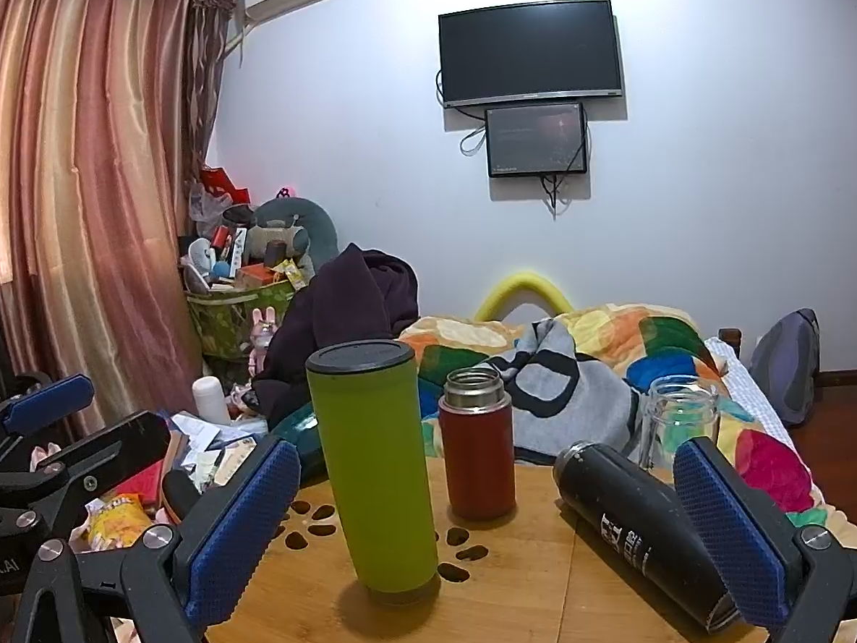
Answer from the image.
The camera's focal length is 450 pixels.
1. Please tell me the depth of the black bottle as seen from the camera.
about 25.8cm
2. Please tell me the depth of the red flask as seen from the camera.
about 34.9cm
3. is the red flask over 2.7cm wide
yep
